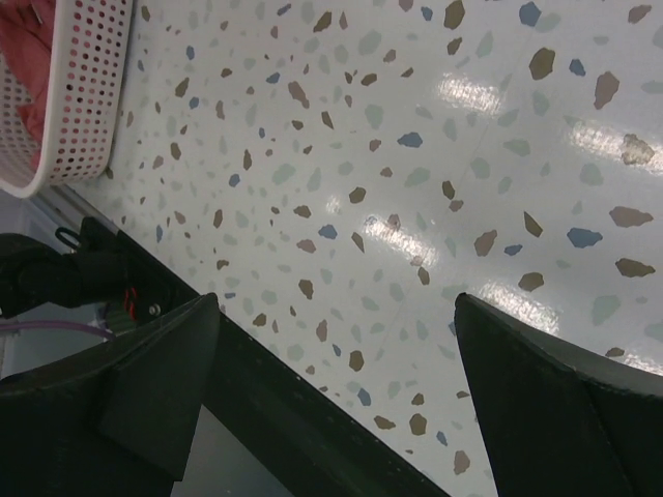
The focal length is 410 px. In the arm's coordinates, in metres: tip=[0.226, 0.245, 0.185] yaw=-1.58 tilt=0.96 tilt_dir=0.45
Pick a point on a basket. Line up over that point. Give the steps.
Basket: pixel (90, 33)
Spot straight below the gripper: (465, 269)
Offset right in the picture ≈ -0.369 m
Offset up in the picture ≈ 0.236 m
Picture right, in the arm's axes = (cos(yaw), sin(yaw)) = (cos(-1.58), sin(-1.58)) = (-0.009, -1.000)
Picture up, in the arm's axes = (-sin(yaw), cos(yaw)) = (1.000, -0.009)
Move = offset right × picture right + offset up × picture up = -0.369 × (-0.009, -1.000) + 0.236 × (1.000, -0.009) = (0.239, 0.367) m
Goal = tip + move = (0.226, 0.245) + (0.239, 0.367) = (0.465, 0.612) m
Distance to move = √(0.239² + 0.367²) = 0.438 m
Lined up already (within 0.02 m)? 0.438 ≥ 0.02, so no
